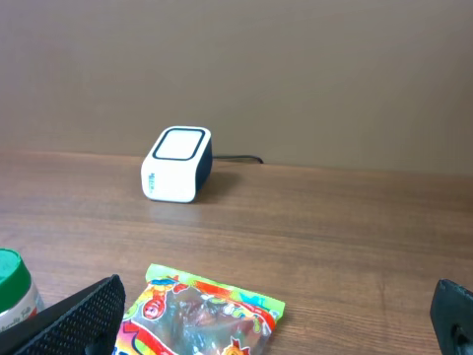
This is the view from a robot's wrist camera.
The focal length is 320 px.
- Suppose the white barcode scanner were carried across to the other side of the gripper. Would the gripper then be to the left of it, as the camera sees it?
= yes
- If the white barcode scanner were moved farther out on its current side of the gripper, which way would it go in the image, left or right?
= left
